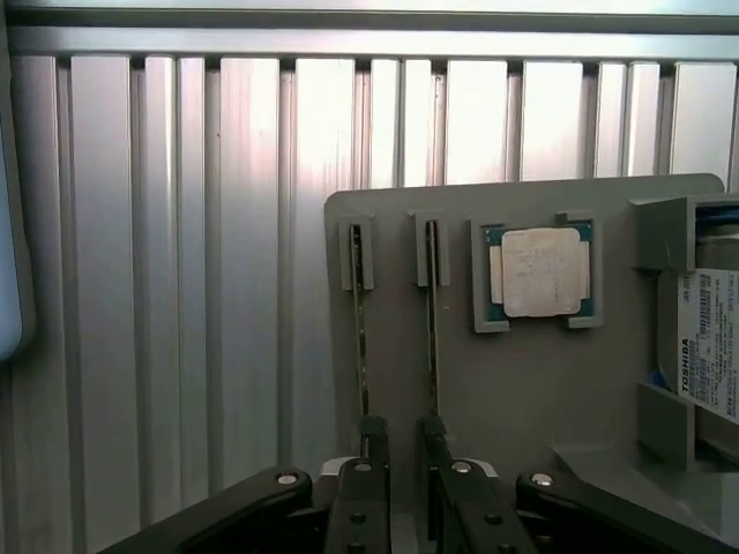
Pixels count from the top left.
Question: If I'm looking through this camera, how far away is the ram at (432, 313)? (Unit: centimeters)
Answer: 21.9 centimeters

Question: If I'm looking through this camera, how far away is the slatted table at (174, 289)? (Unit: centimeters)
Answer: 24.7 centimeters

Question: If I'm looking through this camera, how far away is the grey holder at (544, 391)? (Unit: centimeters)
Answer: 24.0 centimeters

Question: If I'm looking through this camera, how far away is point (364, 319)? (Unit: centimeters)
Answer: 23.9 centimeters

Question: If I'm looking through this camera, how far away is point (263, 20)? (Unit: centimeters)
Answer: 23.7 centimeters

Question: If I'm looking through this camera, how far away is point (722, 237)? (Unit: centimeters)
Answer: 18.5 centimeters

